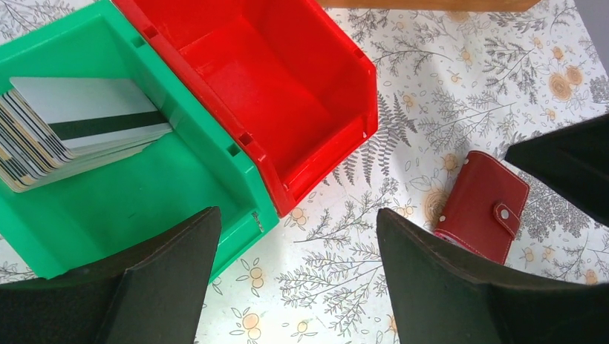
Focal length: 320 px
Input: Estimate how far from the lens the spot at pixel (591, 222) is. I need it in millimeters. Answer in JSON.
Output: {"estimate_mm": 391}
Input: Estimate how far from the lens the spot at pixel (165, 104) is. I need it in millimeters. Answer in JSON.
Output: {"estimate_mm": 221}
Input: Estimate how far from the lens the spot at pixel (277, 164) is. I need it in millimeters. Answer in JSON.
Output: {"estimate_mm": 282}
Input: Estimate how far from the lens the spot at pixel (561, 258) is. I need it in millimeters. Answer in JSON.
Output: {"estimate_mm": 362}
